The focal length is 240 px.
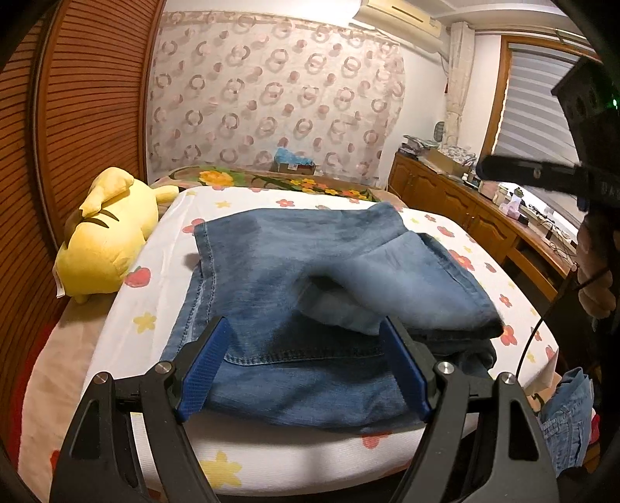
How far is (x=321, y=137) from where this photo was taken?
1.906 m

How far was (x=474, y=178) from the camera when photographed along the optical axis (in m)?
1.510

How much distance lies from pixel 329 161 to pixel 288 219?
77.66 inches

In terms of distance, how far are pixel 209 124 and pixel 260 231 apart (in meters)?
1.912

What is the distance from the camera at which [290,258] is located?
9.10 inches

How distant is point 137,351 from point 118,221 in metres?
0.412

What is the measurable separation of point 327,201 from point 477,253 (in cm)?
36.3

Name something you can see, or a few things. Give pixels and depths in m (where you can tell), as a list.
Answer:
- patterned curtain [271,89]: 1.576 m
- bed [128,332]: 0.161 m
- yellow plush [104,236]: 0.345 m
- jeans [310,279]

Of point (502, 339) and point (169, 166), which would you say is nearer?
point (502, 339)

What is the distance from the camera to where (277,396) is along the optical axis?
13.4 cm

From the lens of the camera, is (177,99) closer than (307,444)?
No

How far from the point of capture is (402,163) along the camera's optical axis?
6.619 ft

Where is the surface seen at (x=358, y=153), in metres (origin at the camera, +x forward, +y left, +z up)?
(2.012, -0.502, 0.982)

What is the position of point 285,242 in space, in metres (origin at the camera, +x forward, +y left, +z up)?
(0.245, 0.019, 0.018)

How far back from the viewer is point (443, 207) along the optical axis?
1579 millimetres

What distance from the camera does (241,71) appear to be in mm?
1416

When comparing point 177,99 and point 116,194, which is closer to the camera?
point 116,194

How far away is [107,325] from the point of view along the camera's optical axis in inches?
6.19
